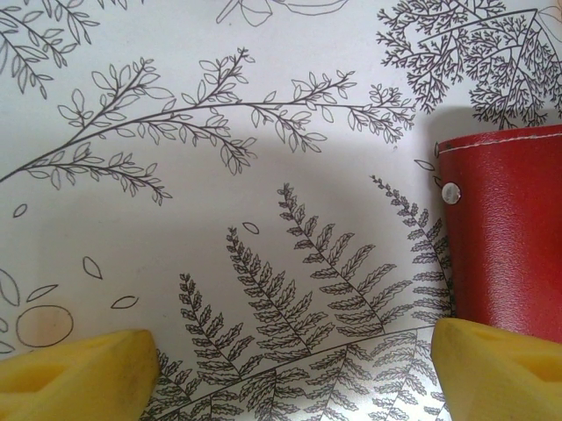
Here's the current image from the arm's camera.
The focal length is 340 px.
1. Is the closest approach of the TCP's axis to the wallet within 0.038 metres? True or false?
False.
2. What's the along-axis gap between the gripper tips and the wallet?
Something like 0.025 metres.
